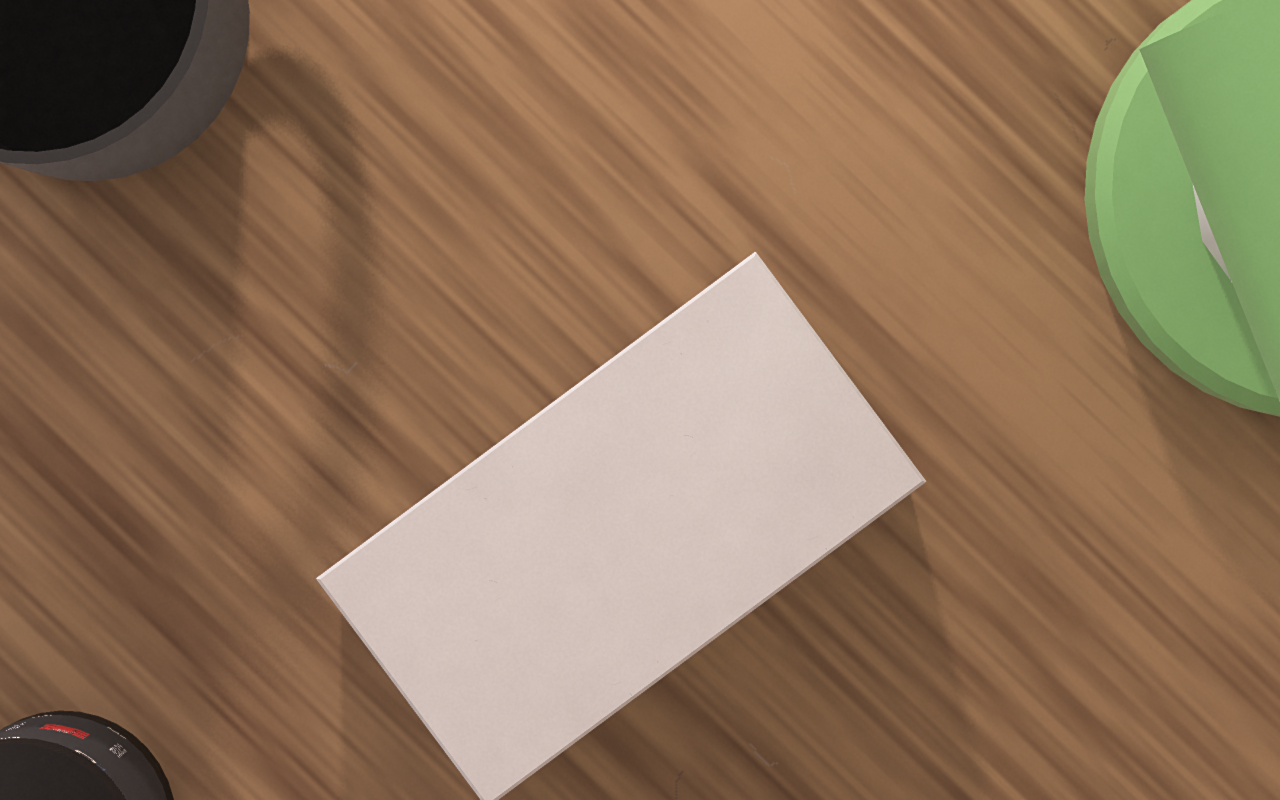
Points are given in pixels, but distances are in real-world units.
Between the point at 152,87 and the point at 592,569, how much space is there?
0.628ft

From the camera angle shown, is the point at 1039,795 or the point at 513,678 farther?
the point at 1039,795

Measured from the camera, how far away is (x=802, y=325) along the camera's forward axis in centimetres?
111.4

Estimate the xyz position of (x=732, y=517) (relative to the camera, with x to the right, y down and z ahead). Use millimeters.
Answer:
(23, 29, 1115)

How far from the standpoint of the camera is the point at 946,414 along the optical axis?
1206mm

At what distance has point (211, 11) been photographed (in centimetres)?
110.0

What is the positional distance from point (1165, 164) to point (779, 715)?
17.9 centimetres

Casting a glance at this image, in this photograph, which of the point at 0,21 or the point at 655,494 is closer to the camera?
the point at 655,494

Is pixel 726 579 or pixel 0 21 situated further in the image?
pixel 0 21

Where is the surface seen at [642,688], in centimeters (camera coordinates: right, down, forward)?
(0.1, 7.1, 111.5)

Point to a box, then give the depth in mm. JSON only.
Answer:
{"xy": [621, 529], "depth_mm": 1115}

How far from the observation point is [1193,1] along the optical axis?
1.173m

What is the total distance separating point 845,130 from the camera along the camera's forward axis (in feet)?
3.952

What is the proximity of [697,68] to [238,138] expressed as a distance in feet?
0.405

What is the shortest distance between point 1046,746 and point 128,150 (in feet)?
0.960

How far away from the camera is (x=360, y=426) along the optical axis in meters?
1.206

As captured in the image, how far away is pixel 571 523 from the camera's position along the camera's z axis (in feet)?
3.657

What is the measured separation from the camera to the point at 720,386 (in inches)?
43.87
